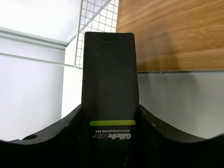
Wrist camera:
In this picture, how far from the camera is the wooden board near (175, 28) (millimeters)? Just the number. 170
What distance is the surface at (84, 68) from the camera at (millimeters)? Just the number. 144
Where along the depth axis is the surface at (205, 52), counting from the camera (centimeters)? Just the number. 14.0
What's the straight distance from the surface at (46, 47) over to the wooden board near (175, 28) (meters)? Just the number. 0.584
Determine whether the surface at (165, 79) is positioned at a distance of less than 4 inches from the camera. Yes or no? No.
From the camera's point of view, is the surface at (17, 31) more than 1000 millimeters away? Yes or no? No.
